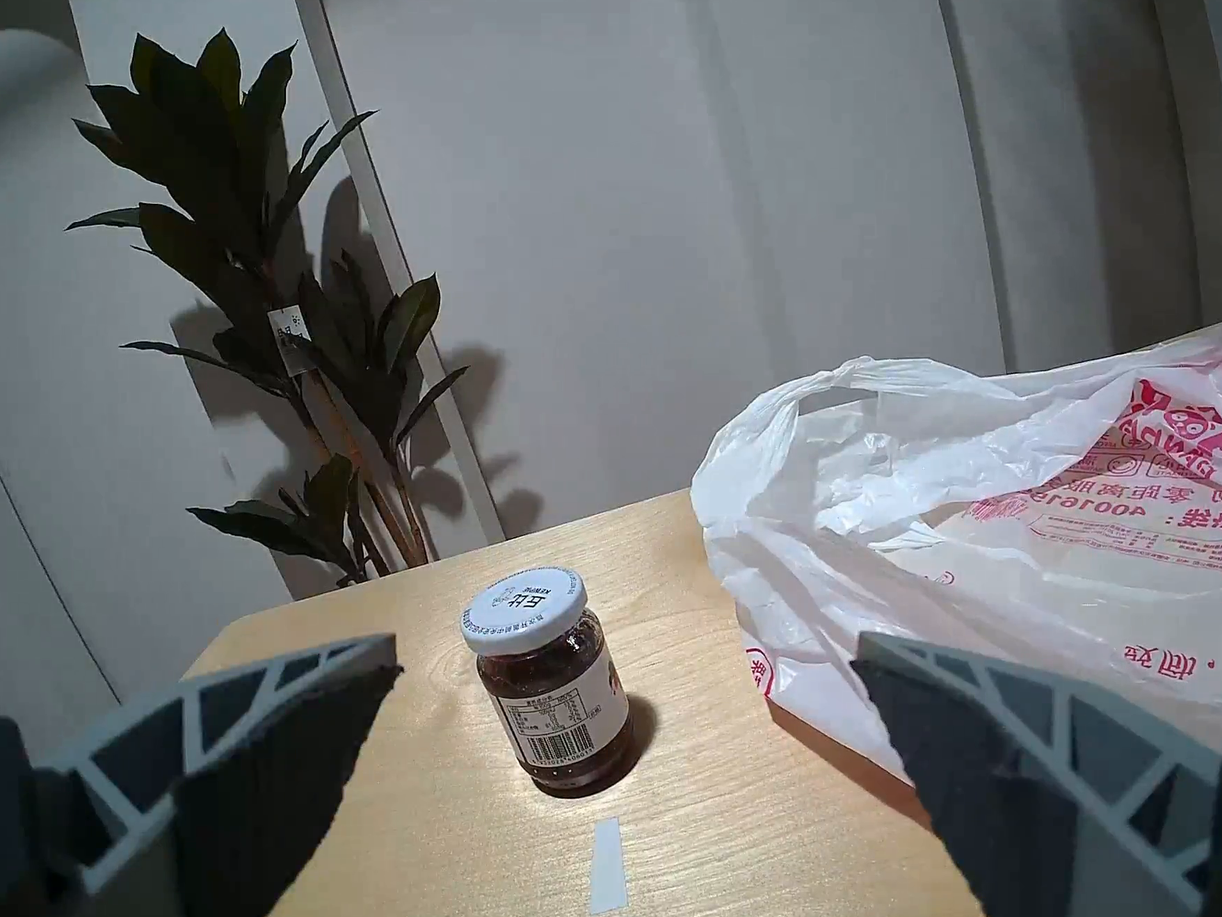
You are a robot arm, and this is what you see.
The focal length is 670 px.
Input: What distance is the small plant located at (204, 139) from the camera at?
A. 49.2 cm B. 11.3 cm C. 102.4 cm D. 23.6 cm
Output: C
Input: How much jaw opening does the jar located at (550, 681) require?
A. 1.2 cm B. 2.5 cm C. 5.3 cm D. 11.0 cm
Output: C
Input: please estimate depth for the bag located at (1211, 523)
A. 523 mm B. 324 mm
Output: B
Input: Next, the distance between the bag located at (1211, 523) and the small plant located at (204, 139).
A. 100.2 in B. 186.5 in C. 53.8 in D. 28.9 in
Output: C
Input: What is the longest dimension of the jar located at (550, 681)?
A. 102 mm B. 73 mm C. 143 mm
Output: A
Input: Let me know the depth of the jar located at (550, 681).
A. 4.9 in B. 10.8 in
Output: B
